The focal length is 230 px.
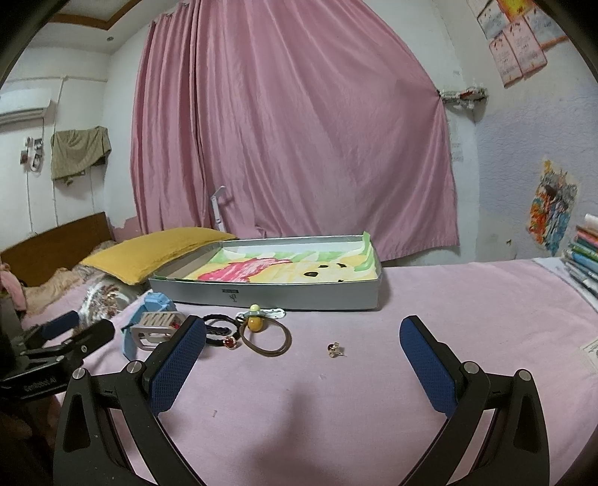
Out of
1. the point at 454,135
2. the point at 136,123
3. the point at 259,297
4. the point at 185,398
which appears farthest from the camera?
the point at 136,123

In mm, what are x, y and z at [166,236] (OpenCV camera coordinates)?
(-526, -61, 787)

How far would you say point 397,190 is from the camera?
1.20 m

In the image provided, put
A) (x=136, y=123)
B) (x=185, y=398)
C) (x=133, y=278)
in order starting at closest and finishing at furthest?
(x=185, y=398)
(x=133, y=278)
(x=136, y=123)

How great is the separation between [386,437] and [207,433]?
121mm

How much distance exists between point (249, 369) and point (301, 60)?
152.2 centimetres

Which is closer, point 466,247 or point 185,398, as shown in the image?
point 185,398

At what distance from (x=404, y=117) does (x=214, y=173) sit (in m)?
1.28

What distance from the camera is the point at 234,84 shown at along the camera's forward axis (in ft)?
3.84

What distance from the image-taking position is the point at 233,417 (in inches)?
5.14

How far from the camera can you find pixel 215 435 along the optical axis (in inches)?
4.45

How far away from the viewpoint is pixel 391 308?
249 mm

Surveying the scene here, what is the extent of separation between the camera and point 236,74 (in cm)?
113.7

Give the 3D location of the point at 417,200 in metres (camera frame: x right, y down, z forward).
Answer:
(0.679, -0.302, 1.192)

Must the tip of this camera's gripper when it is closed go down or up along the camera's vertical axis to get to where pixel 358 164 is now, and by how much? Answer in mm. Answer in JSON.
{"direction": "up", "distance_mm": 525}

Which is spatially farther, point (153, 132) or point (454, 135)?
point (153, 132)

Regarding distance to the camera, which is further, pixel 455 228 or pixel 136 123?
pixel 136 123

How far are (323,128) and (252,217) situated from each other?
0.73 m

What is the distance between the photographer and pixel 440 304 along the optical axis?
0.24 metres

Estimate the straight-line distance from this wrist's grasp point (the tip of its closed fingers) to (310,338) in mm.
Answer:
102

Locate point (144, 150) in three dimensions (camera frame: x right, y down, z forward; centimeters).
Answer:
(-131.4, -85.4, 146.0)

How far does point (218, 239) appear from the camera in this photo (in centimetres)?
93.1

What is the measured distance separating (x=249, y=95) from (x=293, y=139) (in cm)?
44.9

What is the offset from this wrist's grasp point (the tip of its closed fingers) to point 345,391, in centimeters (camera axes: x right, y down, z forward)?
(3.3, 7.0, 2.1)

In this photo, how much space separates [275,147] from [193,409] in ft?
4.54

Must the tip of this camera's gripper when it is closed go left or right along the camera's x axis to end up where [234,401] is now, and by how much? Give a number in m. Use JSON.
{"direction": "left", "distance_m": 0.053}

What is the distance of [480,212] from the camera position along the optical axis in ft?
3.67
